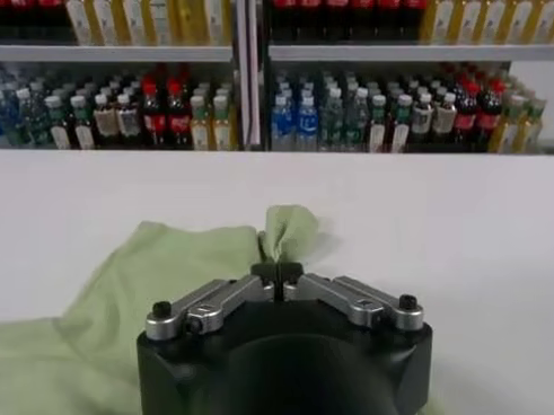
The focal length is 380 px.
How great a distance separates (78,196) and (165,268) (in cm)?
11.2

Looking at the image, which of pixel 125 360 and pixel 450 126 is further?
pixel 450 126

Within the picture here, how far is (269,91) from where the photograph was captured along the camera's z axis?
1081 mm

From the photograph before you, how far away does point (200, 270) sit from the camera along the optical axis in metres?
0.251

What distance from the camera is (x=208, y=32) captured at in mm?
1036

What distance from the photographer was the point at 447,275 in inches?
8.60

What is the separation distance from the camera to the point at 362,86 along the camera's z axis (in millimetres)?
1215

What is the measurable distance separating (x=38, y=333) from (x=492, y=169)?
0.350 metres

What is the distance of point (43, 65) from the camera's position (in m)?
1.302

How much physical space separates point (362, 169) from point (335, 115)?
2.802 ft

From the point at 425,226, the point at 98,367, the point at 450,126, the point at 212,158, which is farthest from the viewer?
the point at 450,126

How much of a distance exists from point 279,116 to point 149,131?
40.5cm

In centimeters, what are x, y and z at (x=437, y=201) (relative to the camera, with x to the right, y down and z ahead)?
(12.2, -0.5, 28.2)

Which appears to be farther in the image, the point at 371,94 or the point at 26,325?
the point at 371,94

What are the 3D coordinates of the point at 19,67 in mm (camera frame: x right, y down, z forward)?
(-873, -476, 1287)

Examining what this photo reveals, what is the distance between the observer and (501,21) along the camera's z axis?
1006 mm

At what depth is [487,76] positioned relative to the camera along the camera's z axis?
117.2cm

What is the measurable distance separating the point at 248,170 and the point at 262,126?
0.831 m

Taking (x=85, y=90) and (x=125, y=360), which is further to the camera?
(x=85, y=90)

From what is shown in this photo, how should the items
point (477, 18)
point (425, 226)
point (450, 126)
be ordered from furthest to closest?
1. point (450, 126)
2. point (477, 18)
3. point (425, 226)

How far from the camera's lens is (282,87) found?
1201 mm

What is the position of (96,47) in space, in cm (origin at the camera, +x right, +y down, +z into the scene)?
(-48.7, -43.0, 102.1)

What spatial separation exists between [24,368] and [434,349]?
0.630 feet
